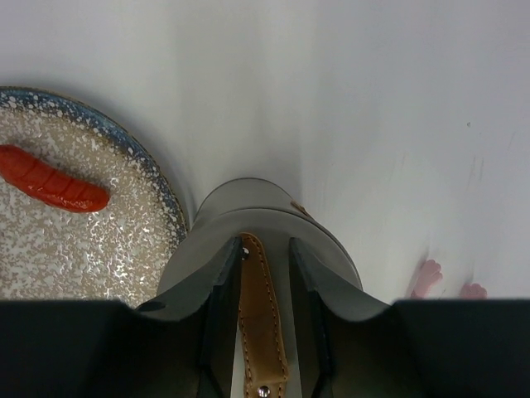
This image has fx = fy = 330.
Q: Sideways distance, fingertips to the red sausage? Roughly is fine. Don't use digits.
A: left seven inches
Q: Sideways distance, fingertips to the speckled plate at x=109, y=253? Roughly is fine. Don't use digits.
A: left six inches
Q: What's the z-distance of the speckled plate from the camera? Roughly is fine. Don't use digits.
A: twelve inches
